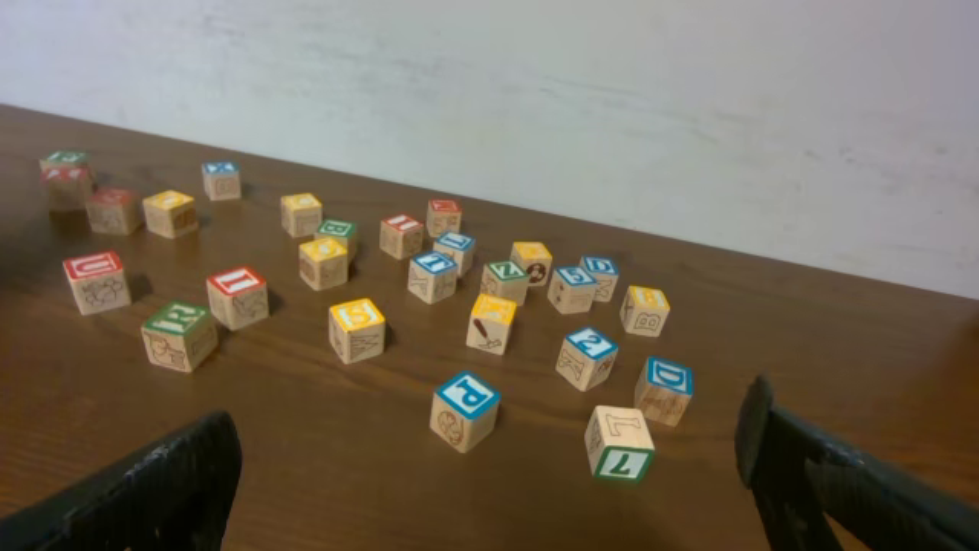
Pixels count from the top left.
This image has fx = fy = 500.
gripper goes 40 centimetres forward, fingertips short of the yellow block at x=355, y=314?
no
Which direction on screen, down or up, brings the cube at x=620, y=449 to the yellow block at x=355, y=314?
up
which way from the jaws is the yellow block at x=355, y=314 in the image, right or left?
left
The yellow block at x=355, y=314 is the target. Which way does the cube at x=620, y=449 have to move in the image to reach it, right or left?
left
would the gripper's fingertips end up beyond the cube at x=620, y=449 after going 6 centimetres forward?
no
